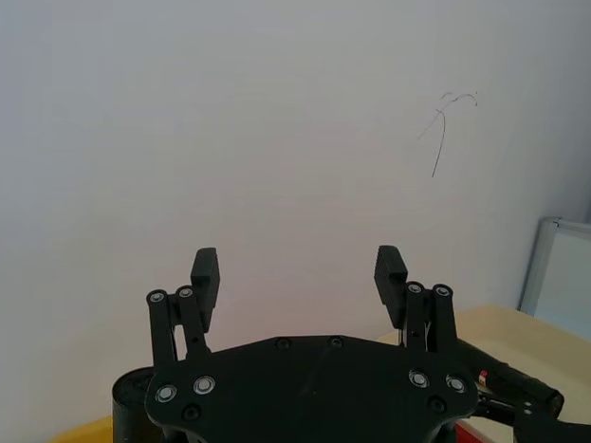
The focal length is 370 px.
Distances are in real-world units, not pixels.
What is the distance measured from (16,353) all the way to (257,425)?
1.157 feet

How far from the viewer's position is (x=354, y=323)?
575 mm

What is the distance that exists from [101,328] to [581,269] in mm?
847

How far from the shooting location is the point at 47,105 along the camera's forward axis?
31.4 centimetres

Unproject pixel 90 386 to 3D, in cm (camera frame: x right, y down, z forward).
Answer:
(-21.0, 16.9, 37.7)

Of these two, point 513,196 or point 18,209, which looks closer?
point 18,209

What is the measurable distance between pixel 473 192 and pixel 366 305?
283 millimetres

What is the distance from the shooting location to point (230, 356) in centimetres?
11.6

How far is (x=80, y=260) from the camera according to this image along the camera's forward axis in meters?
0.345

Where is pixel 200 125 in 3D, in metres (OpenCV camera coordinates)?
(-0.098, -0.099, 0.384)

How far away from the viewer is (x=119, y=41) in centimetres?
32.9

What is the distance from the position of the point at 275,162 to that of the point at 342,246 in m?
0.163

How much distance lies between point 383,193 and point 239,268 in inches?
9.54

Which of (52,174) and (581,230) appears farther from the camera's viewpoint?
(581,230)

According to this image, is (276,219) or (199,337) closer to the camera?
(199,337)

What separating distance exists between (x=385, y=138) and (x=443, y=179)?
0.153m

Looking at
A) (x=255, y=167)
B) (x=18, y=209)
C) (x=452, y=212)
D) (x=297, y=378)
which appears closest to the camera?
(x=297, y=378)

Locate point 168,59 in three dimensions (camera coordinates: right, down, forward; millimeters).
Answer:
(-121, -154, 353)

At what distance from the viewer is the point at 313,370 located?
0.363 feet

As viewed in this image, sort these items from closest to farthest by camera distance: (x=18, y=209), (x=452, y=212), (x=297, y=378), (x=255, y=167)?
(x=297, y=378) → (x=18, y=209) → (x=255, y=167) → (x=452, y=212)

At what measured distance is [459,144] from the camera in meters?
0.605

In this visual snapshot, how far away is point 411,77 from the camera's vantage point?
517 mm

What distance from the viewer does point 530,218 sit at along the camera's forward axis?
2.544ft
